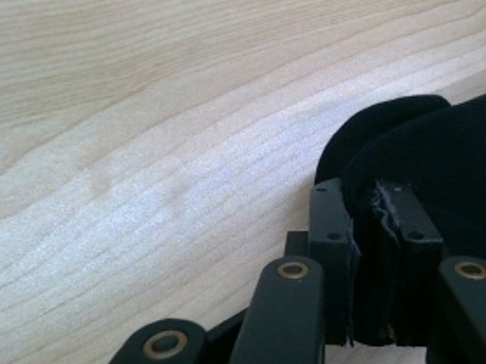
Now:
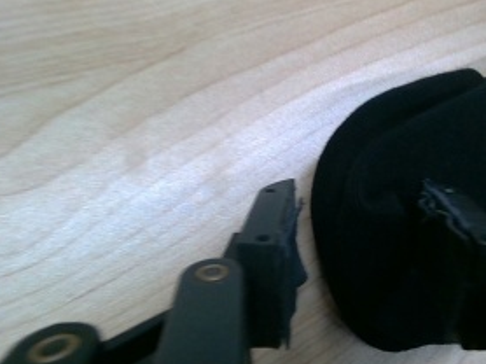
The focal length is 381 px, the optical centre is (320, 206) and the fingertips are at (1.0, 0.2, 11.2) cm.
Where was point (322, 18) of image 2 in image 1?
[271, 54]
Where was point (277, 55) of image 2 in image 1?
[229, 89]
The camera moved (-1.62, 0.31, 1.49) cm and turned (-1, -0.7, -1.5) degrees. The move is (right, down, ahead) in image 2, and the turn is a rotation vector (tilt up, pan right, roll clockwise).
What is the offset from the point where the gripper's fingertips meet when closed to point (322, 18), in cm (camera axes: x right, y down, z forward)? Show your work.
In image 1: (271, 54)
Lens distortion: small
With the camera's turn undone = (271, 54) rotated by (1, 0.7, 1.5) degrees = (279, 45)
Disparity in x = 279 - 322 = -43 px
Pixels from centre = 279 - 320 = -41 px
Depth = (focal length * move right - pixels from centre * move ahead) / disparity = (381 * (-1.62) - (-41) * 1.49) / (-43) = (-617.22 - (-61.09)) / (-43) = -556.13 / (-43) = 12.9 cm
Right of the camera = (x - centre x) * depth / focal length = (322 - 320) * 12.9 / 381 = 0.1 cm
Down from the camera = (y - centre y) * depth / focal length = (18 - 206) * 12.9 / 381 = -6.4 cm
From the fingertips = (right, down, depth) - fingertips = (0.1, -6.4, 12.9) - (1.0, 0.2, 11.2) = (-0.9, -6.6, 1.7) cm
Between the fingers? no
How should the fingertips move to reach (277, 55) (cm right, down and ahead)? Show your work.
In image 1: (229, 89)
Lens distortion: small
With the camera's turn undone = (229, 89) rotated by (1, 0.7, 1.5) degrees = (237, 80)
Disparity in x = 237 - 277 = -40 px
Pixels from centre = 237 - 320 = -83 px
Depth = (focal length * move right - pixels from centre * move ahead) / disparity = (381 * (-1.62) - (-83) * 1.49) / (-40) = (-617.22 - (-123.67)) / (-40) = -493.55 / (-40) = 12.3 cm
Right of the camera = (x - centre x) * depth / focal length = (277 - 320) * 12.3 / 381 = -1.4 cm
Down from the camera = (y - centre y) * depth / focal length = (55 - 206) * 12.3 / 381 = -4.9 cm
From the fingertips = (right, down, depth) - fingertips = (-1.4, -4.9, 12.3) - (1.0, 0.2, 11.2) = (-2.4, -5.1, 1.1) cm
Between the fingers? no
